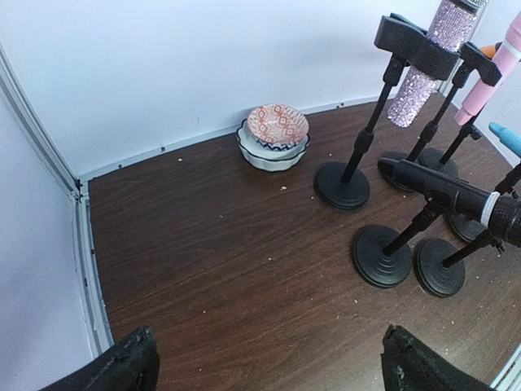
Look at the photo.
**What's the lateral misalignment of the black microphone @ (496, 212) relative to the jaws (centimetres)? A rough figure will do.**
22 right

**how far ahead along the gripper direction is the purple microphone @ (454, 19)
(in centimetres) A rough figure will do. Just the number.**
19

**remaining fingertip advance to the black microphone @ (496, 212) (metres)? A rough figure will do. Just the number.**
0.12

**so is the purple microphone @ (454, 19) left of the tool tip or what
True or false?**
False.

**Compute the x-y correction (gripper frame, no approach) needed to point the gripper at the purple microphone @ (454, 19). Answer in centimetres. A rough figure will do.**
18 right, 18 up

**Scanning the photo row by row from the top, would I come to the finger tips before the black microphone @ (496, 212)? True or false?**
False.

